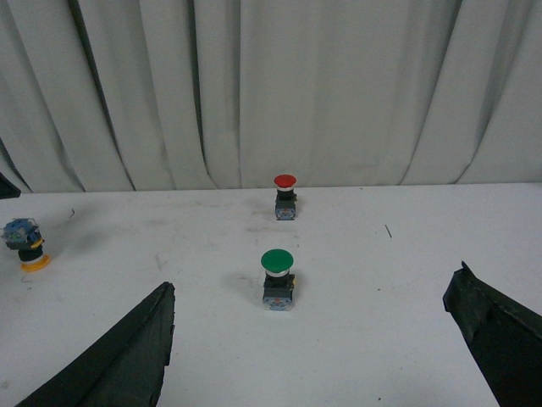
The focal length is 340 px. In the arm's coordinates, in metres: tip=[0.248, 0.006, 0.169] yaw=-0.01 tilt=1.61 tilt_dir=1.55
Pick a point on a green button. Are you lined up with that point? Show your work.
Green button: pixel (277, 260)
Going straight down, the gripper lands: below the image
Offset right in the image ≈ -0.006 m
Offset up in the image ≈ 0.243 m
Image right, in the arm's axes = (cos(yaw), sin(yaw)) = (cos(-0.01), sin(-0.01)) = (1.000, -0.010)
Image up, in the arm's axes = (-sin(yaw), cos(yaw)) = (0.010, 1.000)
Move = offset right · image right + offset up · image up = -0.006 · (1.000, -0.010) + 0.243 · (0.010, 1.000) = (-0.004, 0.243) m
New position = tip + move = (0.248, 0.006) + (-0.004, 0.243) = (0.244, 0.249) m
Length of the move = √((-0.004)² + 0.243²) = 0.243 m
Lined up (within 0.02 m)? 0.243 ≥ 0.02, so no
